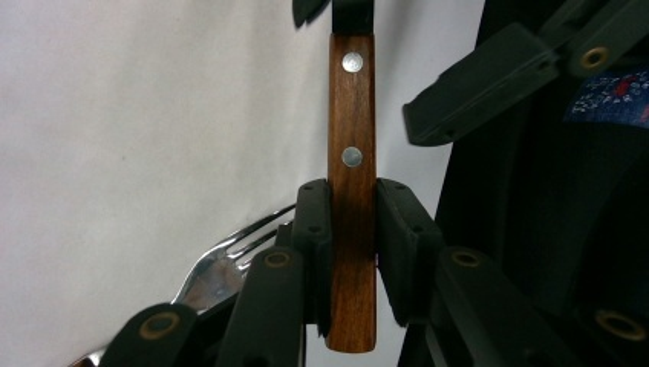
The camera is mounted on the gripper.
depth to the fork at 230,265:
14.3 cm
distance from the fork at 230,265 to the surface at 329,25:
11.7 cm
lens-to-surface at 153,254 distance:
13.9 cm
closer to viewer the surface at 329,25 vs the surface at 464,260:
the surface at 464,260
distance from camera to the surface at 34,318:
13.0 cm
